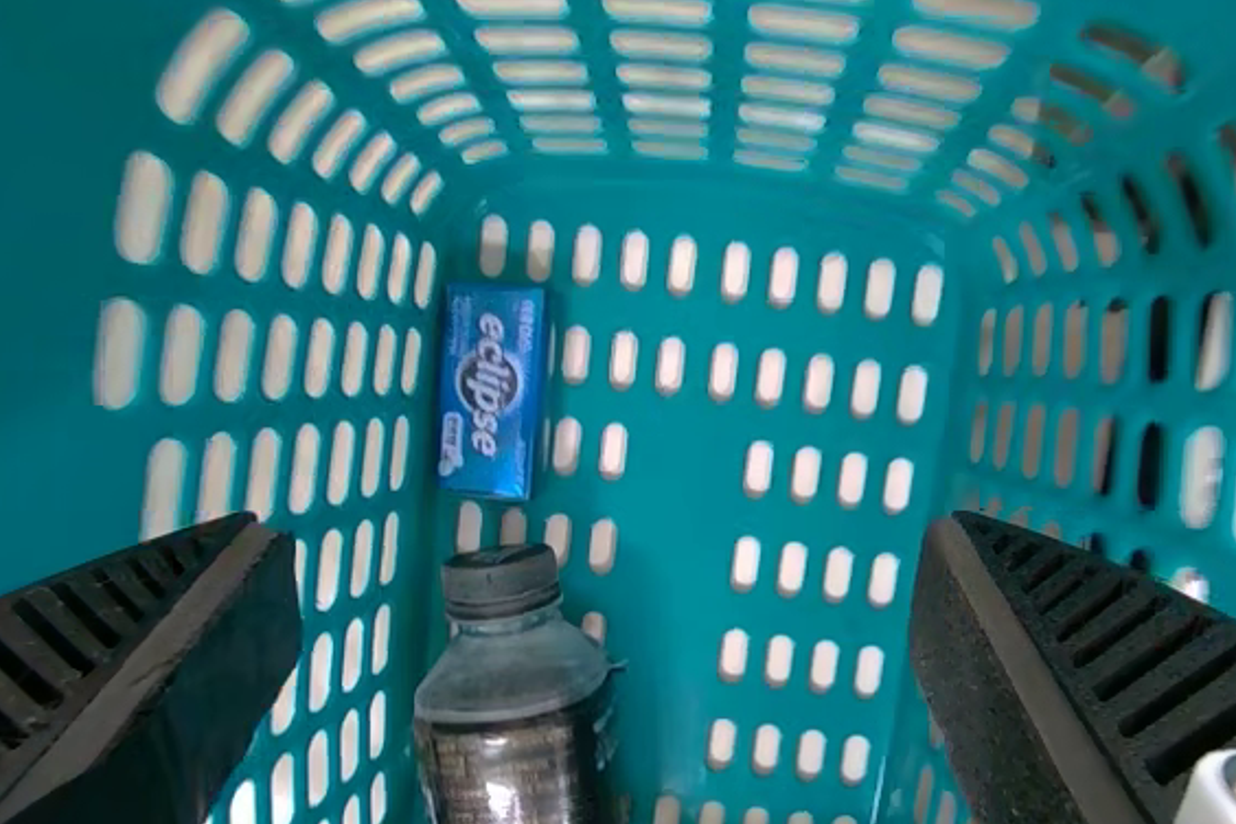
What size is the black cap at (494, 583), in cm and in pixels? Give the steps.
Physical size: about 3.9 cm
Edge pixels: (443, 589), (558, 576)
Apparent size = sqrt((558 - 443)^2 + (589 - 576)^2) = 116 px
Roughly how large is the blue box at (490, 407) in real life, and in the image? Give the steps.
Physical size: about 7.5 cm
Edge pixels: (487, 496), (496, 285)
Apparent size = sqrt((496 - 487)^2 + (496 - 285)^2) = 211 px
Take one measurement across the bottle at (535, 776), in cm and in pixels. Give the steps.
Physical size: about 6.2 cm
Edge pixels: (424, 788), (611, 768)
Apparent size = sqrt((611 - 424)^2 + (788 - 768)^2) = 188 px
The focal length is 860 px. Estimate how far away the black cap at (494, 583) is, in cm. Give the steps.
Distance from the camera = focal length * physical size / apparent size = 860 * 3.9 / 116 = 28.9 cm
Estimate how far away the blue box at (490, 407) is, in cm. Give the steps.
Distance from the camera = focal length * physical size / apparent size = 860 * 7.5 / 211 = 30.6 cm
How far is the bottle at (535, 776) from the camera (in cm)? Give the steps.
Distance from the camera = focal length * physical size / apparent size = 860 * 6.2 / 188 = 28.4 cm
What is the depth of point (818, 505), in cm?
32.9
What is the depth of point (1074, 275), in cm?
23.9
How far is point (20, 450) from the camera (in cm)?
15.3
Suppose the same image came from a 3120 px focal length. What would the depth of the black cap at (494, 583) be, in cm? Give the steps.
Distance from the camera = focal length * physical size / apparent size = 3120 * 3.9 / 116 = 104.9 cm
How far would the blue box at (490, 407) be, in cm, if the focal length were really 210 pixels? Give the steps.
Distance from the camera = focal length * physical size / apparent size = 210 * 7.5 / 211 = 7.5 cm
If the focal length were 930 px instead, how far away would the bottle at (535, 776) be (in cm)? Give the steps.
Distance from the camera = focal length * physical size / apparent size = 930 * 6.2 / 188 = 30.7 cm
